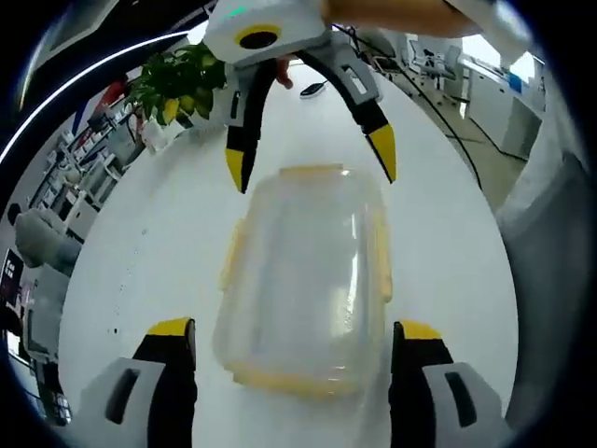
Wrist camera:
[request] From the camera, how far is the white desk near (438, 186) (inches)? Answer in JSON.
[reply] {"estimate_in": 8.6}
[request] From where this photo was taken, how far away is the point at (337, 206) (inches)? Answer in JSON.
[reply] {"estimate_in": 9.5}
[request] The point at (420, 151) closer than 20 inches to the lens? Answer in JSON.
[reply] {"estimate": true}
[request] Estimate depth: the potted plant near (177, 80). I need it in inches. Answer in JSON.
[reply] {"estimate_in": 12.0}
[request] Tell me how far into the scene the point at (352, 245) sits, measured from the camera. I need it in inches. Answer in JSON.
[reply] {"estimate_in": 8.2}
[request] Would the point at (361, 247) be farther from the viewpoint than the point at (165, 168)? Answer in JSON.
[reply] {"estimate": false}
